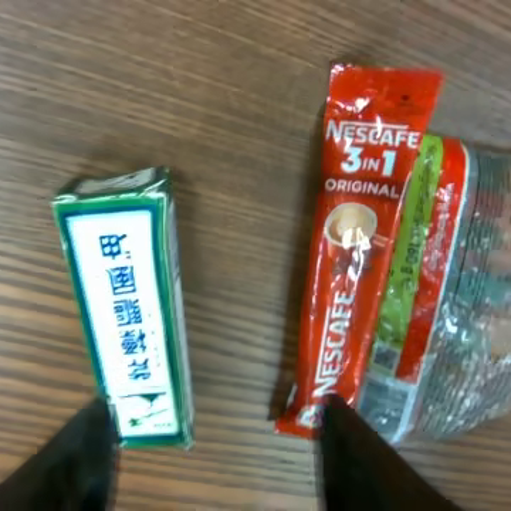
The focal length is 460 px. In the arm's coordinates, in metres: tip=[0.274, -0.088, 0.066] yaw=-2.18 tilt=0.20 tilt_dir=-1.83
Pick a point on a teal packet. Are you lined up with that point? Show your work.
Teal packet: at (135, 376)
Where the gripper would land: (175, 266)
Offset right in the image ≈ -0.016 m
Offset up in the image ≈ -0.021 m
Image right, in the arm's axes = (cos(yaw), sin(yaw)) = (cos(-2.18), sin(-2.18)) = (-0.572, -0.820)
Image up, in the arm's axes = (-sin(yaw), cos(yaw)) = (0.820, -0.572)
Move = offset right * image right + offset up * image up = -0.016 * (-0.572, -0.820) + (-0.021) * (0.820, -0.572) = (-0.008, 0.025) m
Goal = tip + move = (0.274, -0.088) + (-0.008, 0.025) = (0.266, -0.063) m
Length of the move = sqrt((-0.008)^2 + 0.025^2) = 0.026 m
Lined up (within 0.02 m)? 0.026 >= 0.02, so no
